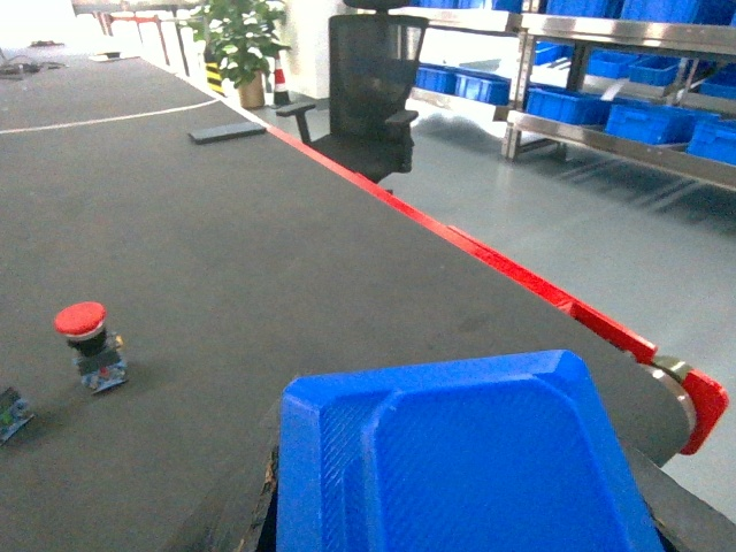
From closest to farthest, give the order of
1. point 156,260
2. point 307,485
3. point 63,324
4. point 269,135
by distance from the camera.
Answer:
point 307,485
point 63,324
point 156,260
point 269,135

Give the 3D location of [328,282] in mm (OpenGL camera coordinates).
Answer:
(-62, 6, -572)

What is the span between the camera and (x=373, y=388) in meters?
0.066

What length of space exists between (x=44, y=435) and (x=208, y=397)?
129 mm

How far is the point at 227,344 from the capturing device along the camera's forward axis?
472 millimetres

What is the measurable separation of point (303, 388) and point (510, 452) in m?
0.032

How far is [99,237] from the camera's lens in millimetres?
674

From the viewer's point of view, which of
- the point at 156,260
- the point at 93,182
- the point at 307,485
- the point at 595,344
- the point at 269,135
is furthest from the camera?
the point at 269,135

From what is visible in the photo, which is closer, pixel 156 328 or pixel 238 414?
pixel 238 414

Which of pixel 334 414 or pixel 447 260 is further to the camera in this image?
pixel 447 260

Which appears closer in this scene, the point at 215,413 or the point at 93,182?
the point at 215,413

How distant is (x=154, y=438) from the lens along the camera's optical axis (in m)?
0.378

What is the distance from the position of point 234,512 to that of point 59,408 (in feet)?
1.404

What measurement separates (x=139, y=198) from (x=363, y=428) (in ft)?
2.799

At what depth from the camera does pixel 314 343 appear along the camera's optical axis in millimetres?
475

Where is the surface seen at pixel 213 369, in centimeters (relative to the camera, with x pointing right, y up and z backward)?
(-15.8, -7.9, -44.2)

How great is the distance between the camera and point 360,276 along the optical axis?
0.586m

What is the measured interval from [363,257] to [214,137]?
0.630m

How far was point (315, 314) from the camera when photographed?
518 millimetres

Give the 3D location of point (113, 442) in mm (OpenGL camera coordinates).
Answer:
(-215, -126, -374)

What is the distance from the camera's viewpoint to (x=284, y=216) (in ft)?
2.412

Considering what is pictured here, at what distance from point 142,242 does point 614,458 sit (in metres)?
0.709

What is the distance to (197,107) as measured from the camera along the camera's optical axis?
1.298 meters
